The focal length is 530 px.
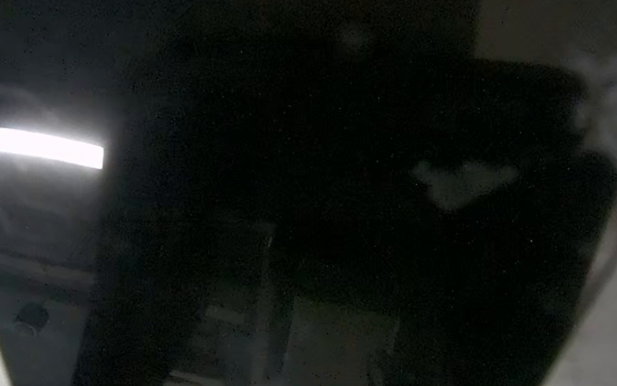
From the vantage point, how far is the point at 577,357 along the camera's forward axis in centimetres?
7.9

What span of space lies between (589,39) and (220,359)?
0.05 m

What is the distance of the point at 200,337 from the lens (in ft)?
0.23

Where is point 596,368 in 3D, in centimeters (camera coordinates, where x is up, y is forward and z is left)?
(-2.4, 8.1, -4.0)

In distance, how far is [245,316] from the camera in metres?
0.07

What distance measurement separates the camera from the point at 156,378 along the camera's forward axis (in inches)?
2.88

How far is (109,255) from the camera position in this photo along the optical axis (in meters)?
0.06

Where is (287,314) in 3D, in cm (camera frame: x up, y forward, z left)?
(-1.4, 6.6, 0.3)

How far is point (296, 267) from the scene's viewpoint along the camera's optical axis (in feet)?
0.20

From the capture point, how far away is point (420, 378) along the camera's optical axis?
0.07 m

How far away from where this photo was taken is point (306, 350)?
69 mm

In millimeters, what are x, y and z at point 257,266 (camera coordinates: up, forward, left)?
(-8, 62, 7)

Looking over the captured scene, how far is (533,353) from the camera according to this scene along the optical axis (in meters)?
0.07
